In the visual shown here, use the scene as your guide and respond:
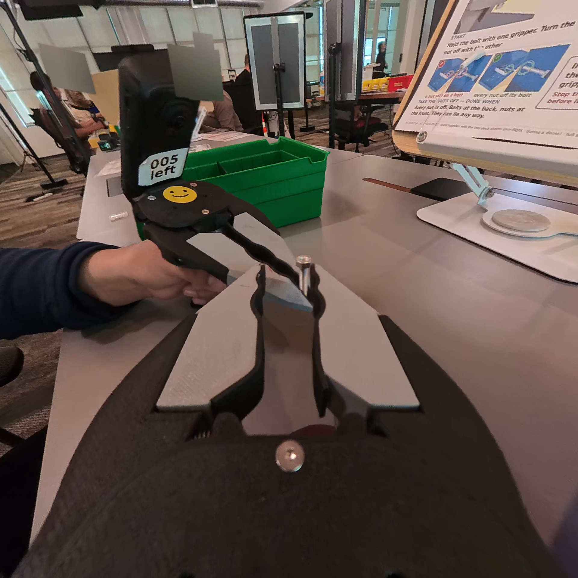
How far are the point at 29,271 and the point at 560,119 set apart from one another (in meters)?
0.525

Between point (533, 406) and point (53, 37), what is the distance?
27.073 ft

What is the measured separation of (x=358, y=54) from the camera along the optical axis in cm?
80.1

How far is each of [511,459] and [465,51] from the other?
40.3 centimetres

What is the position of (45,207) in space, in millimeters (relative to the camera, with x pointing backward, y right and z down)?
(-3206, -3218, -1073)

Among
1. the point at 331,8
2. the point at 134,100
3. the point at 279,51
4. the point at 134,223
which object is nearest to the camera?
the point at 134,100

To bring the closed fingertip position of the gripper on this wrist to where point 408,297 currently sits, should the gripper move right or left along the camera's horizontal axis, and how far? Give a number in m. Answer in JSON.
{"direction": "right", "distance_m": 0.128}

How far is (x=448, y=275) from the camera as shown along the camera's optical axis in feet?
0.918

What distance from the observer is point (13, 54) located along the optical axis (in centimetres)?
434.5

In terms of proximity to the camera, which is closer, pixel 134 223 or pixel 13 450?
pixel 13 450

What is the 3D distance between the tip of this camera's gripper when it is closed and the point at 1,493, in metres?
0.418

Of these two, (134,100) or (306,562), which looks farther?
(134,100)

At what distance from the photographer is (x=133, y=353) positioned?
0.240m

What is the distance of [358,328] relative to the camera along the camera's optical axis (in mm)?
88

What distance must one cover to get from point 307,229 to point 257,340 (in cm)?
34.2

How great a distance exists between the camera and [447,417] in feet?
0.198

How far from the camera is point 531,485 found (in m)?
0.138

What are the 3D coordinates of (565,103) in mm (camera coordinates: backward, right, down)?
(-211, 240, -161)

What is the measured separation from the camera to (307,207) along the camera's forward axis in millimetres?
407

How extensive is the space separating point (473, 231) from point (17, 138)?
24.047 feet

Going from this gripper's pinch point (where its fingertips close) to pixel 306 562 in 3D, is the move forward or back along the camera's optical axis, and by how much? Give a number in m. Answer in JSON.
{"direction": "back", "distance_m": 0.115}

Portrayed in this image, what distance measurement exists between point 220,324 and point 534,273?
348mm

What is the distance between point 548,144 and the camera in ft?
0.701

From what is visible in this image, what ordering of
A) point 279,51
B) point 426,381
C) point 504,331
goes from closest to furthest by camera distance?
1. point 426,381
2. point 504,331
3. point 279,51

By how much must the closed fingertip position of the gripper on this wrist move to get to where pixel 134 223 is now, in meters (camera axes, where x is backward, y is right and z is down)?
(-0.346, -0.318, -0.121)

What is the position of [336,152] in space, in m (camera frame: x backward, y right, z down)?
(-0.787, 0.153, -0.444)

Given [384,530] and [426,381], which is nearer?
[384,530]
